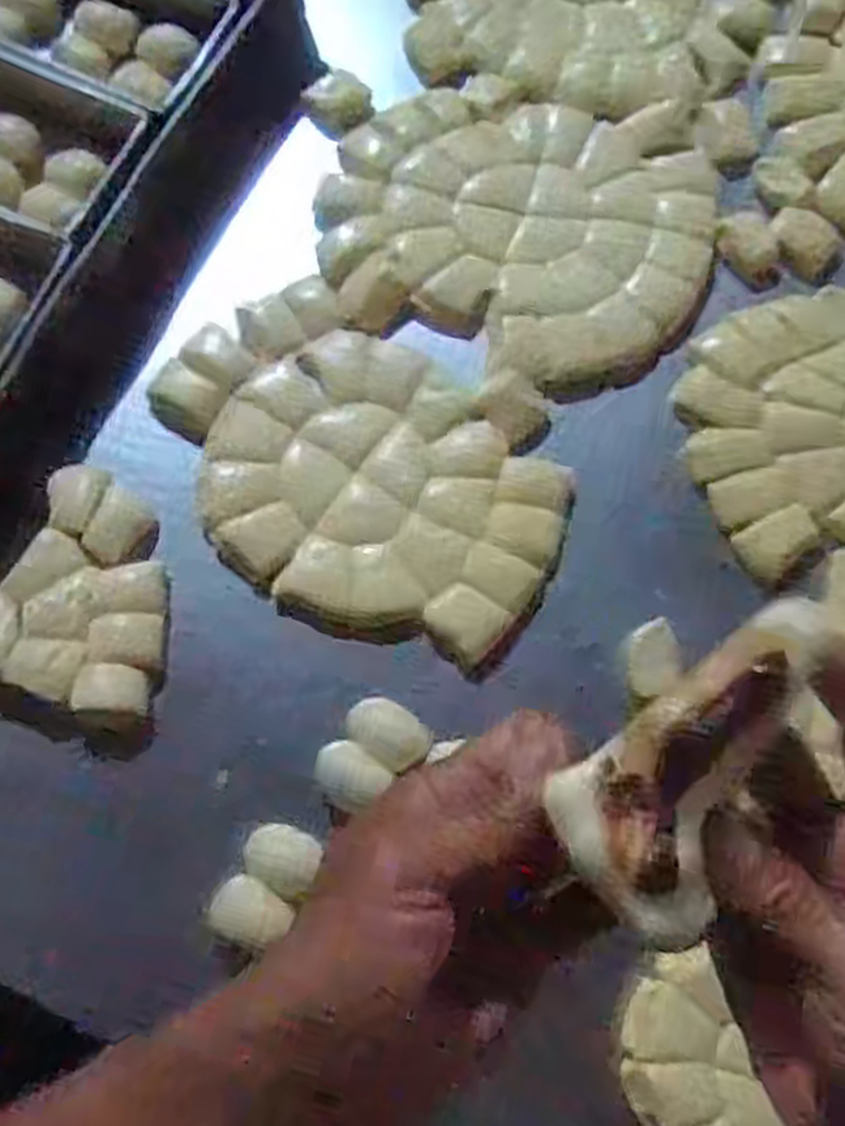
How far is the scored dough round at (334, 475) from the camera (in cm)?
56.3
